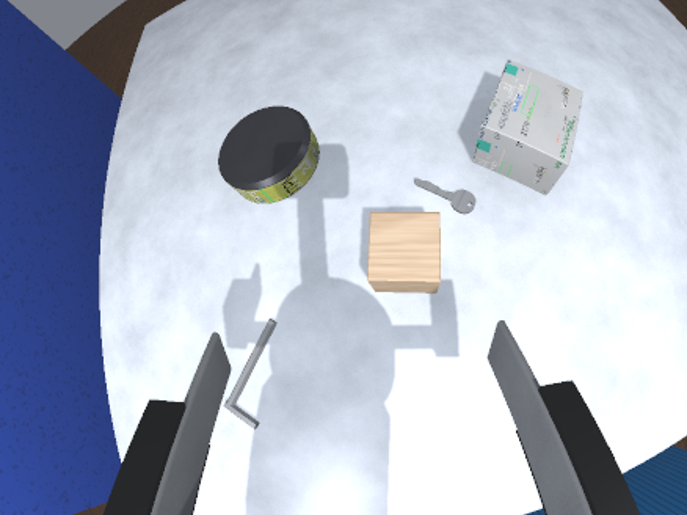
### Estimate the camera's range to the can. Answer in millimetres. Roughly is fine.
246

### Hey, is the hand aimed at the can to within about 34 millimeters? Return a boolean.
False

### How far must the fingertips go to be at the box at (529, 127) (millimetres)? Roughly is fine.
191

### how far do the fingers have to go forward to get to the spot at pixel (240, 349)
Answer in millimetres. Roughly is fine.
97

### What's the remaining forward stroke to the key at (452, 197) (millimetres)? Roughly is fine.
146

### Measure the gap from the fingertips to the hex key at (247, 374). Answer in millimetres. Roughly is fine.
152

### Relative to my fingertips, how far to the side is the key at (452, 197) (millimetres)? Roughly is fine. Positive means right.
+78

